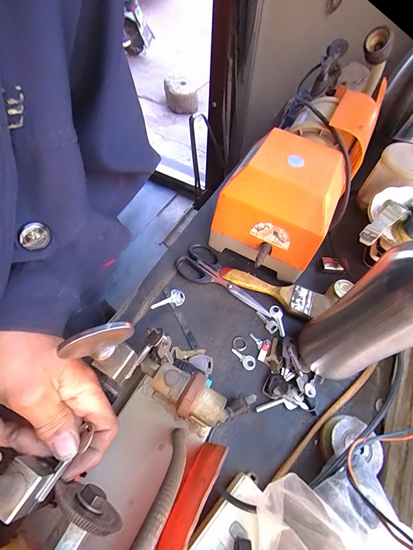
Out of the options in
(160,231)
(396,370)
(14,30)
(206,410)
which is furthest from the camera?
(160,231)

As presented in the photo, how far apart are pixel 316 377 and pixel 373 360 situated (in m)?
0.10

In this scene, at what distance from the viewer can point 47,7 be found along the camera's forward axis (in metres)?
0.12

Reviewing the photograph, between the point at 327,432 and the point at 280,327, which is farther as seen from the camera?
the point at 280,327

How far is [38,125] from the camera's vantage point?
14.1 centimetres

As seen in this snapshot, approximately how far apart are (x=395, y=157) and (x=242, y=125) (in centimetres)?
63.4

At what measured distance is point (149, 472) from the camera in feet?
0.85

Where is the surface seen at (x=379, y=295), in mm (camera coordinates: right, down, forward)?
(161, 19, 242)

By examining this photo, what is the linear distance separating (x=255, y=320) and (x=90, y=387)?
24.9cm

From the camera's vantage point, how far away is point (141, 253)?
1.36 metres

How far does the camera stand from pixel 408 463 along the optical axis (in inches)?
10.90

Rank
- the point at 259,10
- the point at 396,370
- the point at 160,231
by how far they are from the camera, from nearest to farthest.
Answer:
the point at 396,370 → the point at 259,10 → the point at 160,231

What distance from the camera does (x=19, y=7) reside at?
0.381 ft

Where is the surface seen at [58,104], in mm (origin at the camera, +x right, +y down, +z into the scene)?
(-81, -93, 142)

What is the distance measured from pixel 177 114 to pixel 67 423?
2.24m

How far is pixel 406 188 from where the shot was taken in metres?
0.45

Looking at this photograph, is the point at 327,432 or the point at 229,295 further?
the point at 229,295

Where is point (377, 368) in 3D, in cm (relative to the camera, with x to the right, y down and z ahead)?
(23.8, 13.0, 35.9)

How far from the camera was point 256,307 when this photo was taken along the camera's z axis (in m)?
0.40

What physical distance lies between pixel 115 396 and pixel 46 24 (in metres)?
0.27

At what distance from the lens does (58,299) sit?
224mm

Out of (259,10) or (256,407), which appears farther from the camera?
(259,10)
